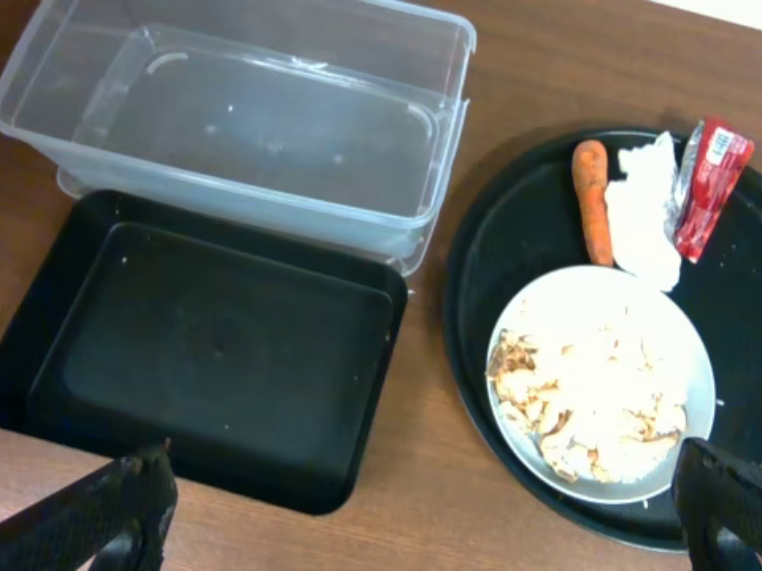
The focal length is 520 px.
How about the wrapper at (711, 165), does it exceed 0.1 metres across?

nope

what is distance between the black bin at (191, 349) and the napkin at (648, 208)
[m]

0.41

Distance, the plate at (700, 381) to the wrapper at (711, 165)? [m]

0.20

